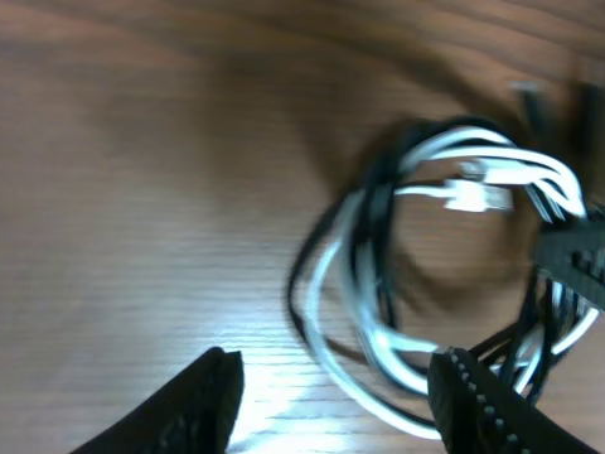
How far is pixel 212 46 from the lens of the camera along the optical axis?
0.167 meters

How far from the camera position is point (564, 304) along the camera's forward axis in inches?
6.74

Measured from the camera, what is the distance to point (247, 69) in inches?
6.69

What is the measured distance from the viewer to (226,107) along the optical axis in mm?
171

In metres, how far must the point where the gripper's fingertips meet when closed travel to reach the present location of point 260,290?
0.092

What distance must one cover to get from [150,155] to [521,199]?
0.562 ft

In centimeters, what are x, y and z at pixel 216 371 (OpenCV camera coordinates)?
(-1.7, 2.8, 8.2)

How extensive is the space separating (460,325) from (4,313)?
198mm

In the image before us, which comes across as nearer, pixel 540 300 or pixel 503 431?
pixel 503 431

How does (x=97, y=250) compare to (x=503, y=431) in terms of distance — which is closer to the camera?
(x=503, y=431)

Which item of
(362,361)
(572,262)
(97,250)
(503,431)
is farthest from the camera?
(362,361)

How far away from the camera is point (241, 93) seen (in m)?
0.171

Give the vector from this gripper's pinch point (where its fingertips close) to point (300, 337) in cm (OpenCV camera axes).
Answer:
(-0.8, 1.7, 9.3)

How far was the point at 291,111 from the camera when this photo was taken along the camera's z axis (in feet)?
0.572

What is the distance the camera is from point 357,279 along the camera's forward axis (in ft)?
0.584

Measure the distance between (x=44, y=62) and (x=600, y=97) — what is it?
0.815 ft

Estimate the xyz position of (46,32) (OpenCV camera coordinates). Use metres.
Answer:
(-0.095, -0.072, 0.159)

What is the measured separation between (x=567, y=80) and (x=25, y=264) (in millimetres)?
254

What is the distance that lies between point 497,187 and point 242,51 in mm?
132

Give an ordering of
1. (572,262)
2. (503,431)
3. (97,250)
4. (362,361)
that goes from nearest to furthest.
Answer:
(503,431) → (572,262) → (97,250) → (362,361)

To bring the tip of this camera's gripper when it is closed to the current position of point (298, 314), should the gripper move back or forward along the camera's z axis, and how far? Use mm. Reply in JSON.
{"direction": "forward", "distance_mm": 91}

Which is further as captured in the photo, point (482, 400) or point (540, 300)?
point (540, 300)

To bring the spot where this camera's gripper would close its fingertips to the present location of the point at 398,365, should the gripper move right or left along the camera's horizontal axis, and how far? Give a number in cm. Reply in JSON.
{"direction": "right", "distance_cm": 3.7}

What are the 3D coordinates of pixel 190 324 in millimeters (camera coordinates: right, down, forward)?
(-47, 42, 180)

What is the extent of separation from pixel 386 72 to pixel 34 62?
0.137 m

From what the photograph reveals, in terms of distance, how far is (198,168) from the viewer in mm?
173

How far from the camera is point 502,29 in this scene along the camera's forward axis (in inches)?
7.15
